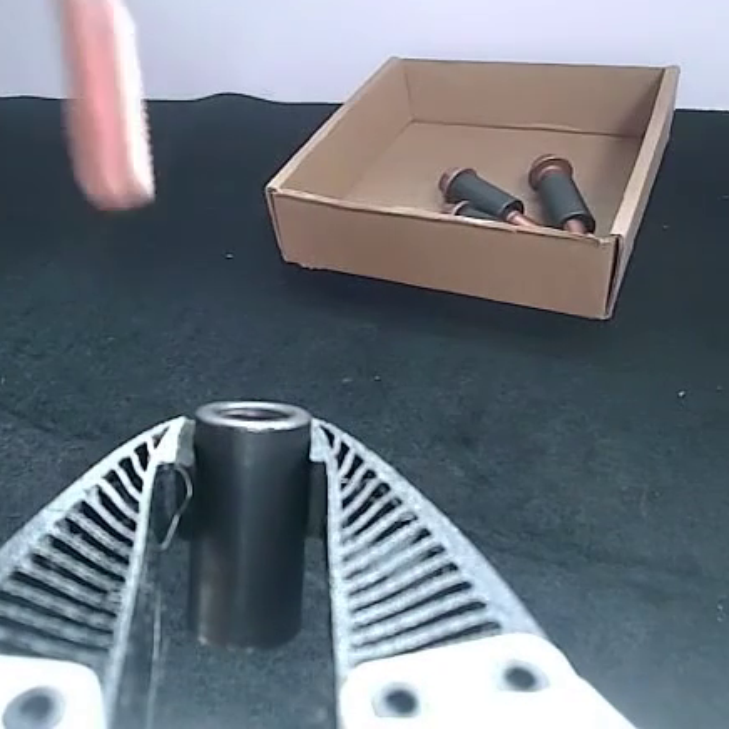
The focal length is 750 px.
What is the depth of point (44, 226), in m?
0.437
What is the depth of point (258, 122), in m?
0.497
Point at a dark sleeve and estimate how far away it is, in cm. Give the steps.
Position in the image: (249, 522)
Edge pixels: (235, 645), (255, 402)
Apparent size = sqrt((255 - 235)^2 + (645 - 402)^2) = 244 px
Real size ≈ 4.0 cm
Distance from the camera = focal length * real size / apparent size = 750 * 4.0 / 244 = 12.3 cm
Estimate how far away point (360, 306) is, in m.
0.332
